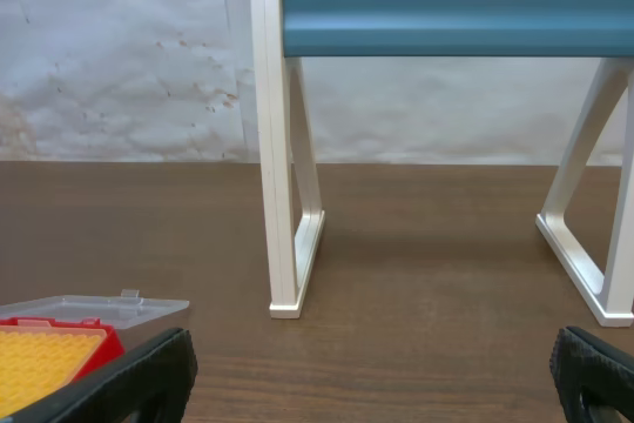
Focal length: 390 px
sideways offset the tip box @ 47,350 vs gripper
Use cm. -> Best guess: 20.2 centimeters left.
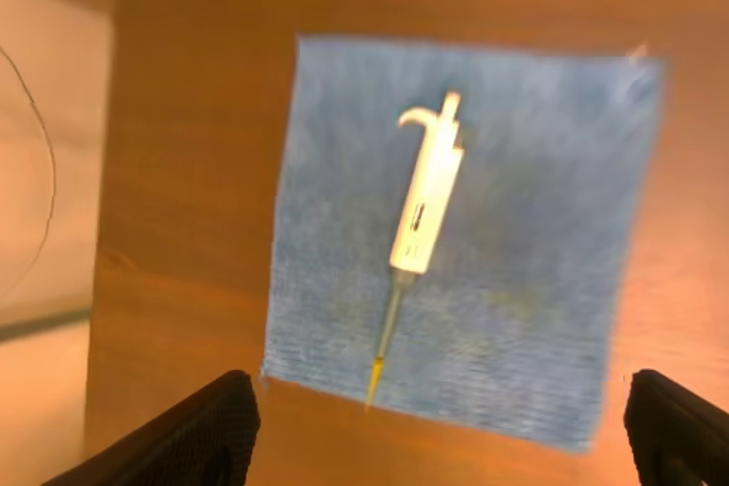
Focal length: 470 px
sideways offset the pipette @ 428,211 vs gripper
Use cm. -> Best guess: 1.8 centimeters left.
